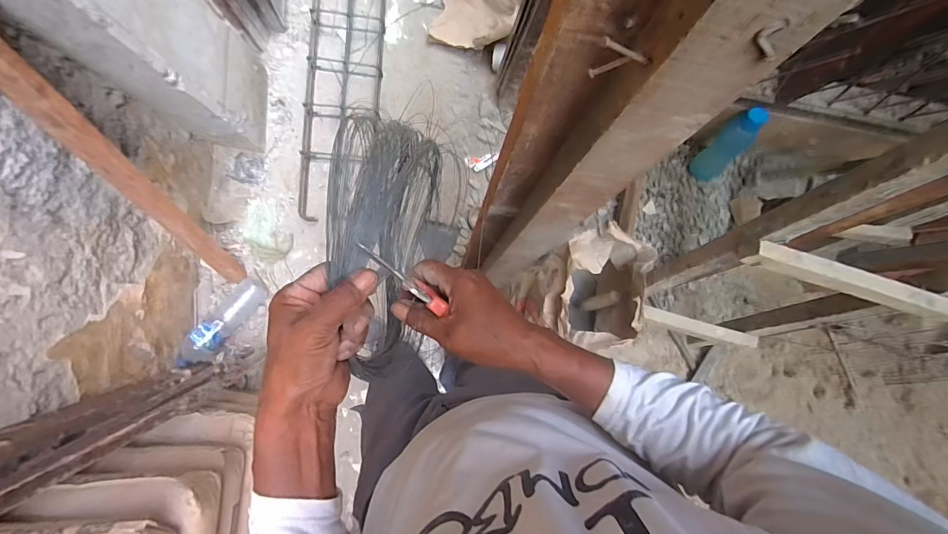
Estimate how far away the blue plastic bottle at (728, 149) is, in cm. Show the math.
Endpoints: (694, 178), (765, 108)
True size ≈ 32.7 cm
Apparent size = √((765 - 694)² + (178 - 108)²) = 100 px
Focal length ≈ 410 px
Distance from the camera = focal length · true size / apparent size = 410 · 32.7 / 100 = 134.1 cm
